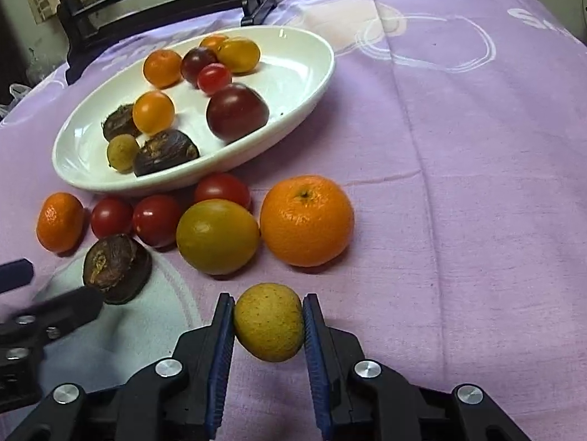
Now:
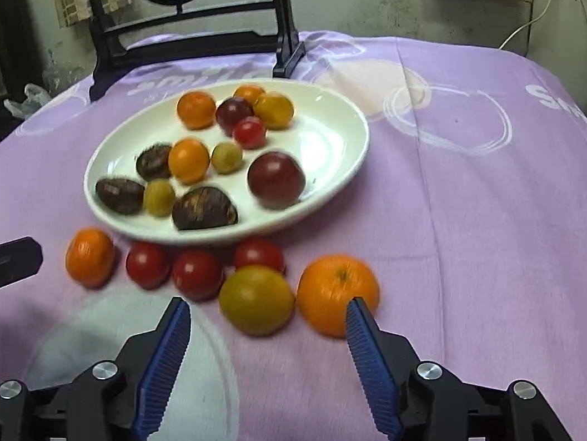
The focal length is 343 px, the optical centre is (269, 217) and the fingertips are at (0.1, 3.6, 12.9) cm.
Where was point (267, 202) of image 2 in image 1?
[228, 136]
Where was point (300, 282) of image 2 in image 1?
[262, 210]
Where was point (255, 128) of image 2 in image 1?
[219, 73]
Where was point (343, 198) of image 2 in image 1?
[313, 125]
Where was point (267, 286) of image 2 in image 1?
[226, 218]
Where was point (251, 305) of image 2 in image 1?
[207, 238]
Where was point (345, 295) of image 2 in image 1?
[307, 217]
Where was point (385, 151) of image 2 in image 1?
[358, 77]
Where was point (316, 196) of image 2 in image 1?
[278, 122]
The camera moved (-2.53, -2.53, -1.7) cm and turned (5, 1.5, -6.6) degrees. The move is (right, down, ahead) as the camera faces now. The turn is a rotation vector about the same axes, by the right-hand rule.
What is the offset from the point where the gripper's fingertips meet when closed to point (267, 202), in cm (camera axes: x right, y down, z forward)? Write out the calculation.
Same point in image 1: (228, 136)
Lens distortion: small
With the camera's turn undone = (228, 136) rotated by (-5, -1.5, 6.6) degrees = (227, 162)
Shift in x = 227 − 267 = -40 px
Pixels from centre = 227 − 269 = -42 px
Depth = (focal length × move right − pixels from centre × move ahead) / shift = (343 × (-2.53) − (-42) × (-1.7)) / (-40) = (-867.79 − 71.4) / (-40) = -939.19 / (-40) = 23.5 cm
Right of the camera = (x − centre x) × depth / focal length = (267 − 269) × 23.5 / 343 = -0.1 cm
Down from the camera = (y − centre y) × depth / focal length = (202 − 217) × 23.5 / 343 = -1.0 cm
From the fingertips = (right, down, depth) − fingertips = (-0.1, -1.0, 23.5) − (0.1, 3.6, 12.9) = (-0.2, -4.6, 10.6) cm
Between the fingers? no
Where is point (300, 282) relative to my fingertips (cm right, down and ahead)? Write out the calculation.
Same point in image 1: (262, 210)
Lens distortion: small
With the camera's turn undone = (262, 210) rotated by (-5, -1.5, 6.6) degrees = (252, 239)
Shift in x = 252 − 300 = -48 px
Pixels from centre = 252 − 269 = -17 px
Depth = (focal length × move right − pixels from centre × move ahead) / shift = (343 × (-2.53) − (-17) × (-1.7)) / (-48) = (-867.79 − 28.9) / (-48) = -896.69 / (-48) = 18.7 cm
Right of the camera = (x − centre x) × depth / focal length = (300 − 269) × 18.7 / 343 = 1.7 cm
Down from the camera = (y − centre y) × depth / focal length = (282 − 217) × 18.7 / 343 = 3.5 cm
From the fingertips = (right, down, depth) − fingertips = (1.7, 3.5, 18.7) − (0.1, 3.6, 12.9) = (1.6, -0.1, 5.8) cm
Between the fingers? no
